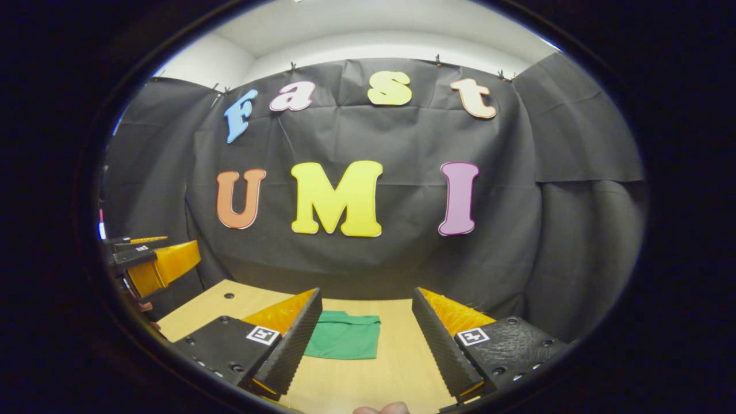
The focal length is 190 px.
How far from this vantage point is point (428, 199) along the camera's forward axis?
2.135 feet

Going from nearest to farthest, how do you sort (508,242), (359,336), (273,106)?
(359,336) → (508,242) → (273,106)

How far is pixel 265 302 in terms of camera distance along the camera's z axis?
0.60m

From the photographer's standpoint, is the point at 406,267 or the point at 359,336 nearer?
the point at 359,336

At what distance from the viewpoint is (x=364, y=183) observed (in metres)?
0.67

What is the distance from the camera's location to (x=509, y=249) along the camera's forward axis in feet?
2.01

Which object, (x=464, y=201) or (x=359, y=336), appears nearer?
(x=359, y=336)

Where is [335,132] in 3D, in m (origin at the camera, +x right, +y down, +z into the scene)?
(-0.139, -0.375, 0.690)

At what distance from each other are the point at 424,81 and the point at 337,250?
1.01 metres

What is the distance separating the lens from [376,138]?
0.69 metres

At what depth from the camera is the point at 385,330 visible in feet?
1.69

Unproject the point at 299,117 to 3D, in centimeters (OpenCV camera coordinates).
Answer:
(-31.0, -47.9, 67.3)

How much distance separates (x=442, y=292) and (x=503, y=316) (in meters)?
0.38

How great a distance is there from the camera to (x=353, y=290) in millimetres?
709

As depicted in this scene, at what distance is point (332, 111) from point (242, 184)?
0.54 meters

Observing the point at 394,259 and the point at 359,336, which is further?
the point at 394,259

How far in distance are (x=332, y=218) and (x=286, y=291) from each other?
0.46 metres

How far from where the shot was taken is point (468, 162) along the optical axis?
640mm

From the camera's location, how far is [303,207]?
67.1 centimetres

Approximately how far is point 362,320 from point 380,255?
29.8 centimetres

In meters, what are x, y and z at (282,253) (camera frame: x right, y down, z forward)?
(-0.352, 0.190, 0.668)

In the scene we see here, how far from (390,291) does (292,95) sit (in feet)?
3.84

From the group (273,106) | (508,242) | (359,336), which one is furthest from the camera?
(273,106)
